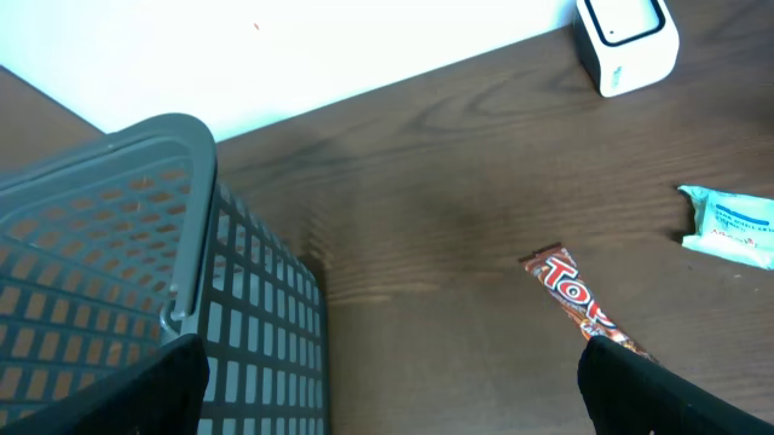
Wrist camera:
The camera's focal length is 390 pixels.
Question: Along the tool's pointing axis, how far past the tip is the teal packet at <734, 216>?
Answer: 27.3cm.

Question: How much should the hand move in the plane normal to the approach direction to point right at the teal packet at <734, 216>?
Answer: Right 33.8cm and down 9.4cm.

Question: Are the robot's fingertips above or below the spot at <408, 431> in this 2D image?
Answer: Above.

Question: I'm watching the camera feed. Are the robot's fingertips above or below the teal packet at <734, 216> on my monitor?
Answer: Below.

